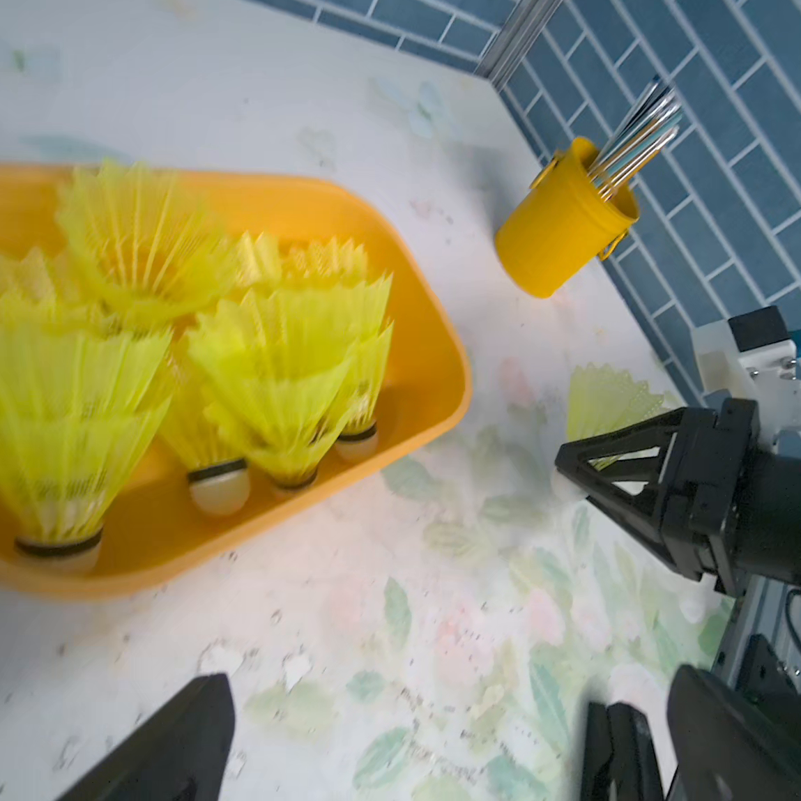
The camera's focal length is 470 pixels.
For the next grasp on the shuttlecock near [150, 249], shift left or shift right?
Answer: Left.
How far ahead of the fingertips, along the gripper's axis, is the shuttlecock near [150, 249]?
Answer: 159 millimetres.
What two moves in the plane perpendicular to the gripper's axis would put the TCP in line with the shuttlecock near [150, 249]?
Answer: Left by 135 millimetres / up by 54 millimetres.
